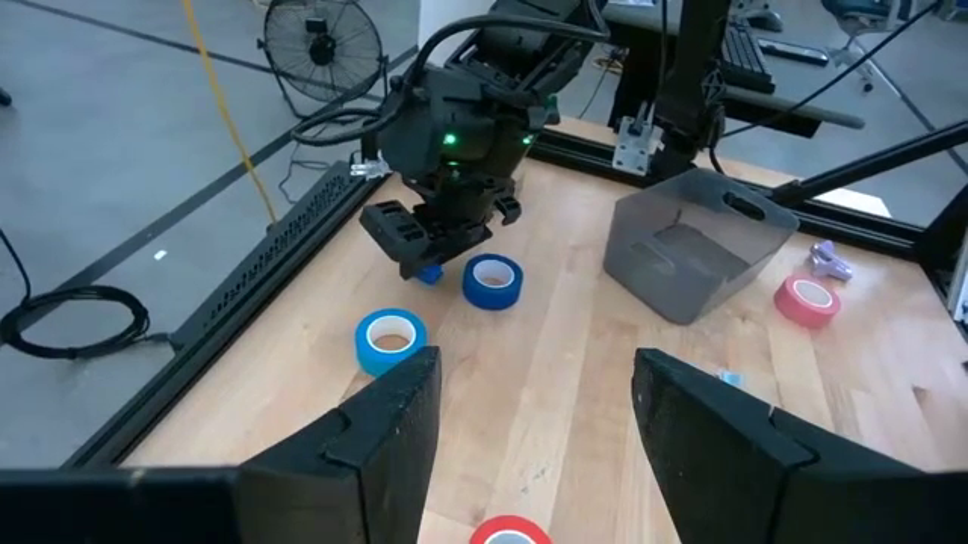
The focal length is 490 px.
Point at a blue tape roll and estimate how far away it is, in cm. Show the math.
Location: (387, 322)
Opposite edges: (356, 357), (417, 317)
Apparent size = √((417 - 356)² + (357 - 317)²) = 73 px
Actual size ≈ 6.3 cm
Depth = focal length · actual size / apparent size = 490 · 6.3 / 73 = 42.3 cm
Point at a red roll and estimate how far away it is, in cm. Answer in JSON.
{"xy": [808, 302], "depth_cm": 53.9}
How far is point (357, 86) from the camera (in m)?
2.564
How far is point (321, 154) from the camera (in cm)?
230.9
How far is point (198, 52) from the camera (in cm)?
299.5
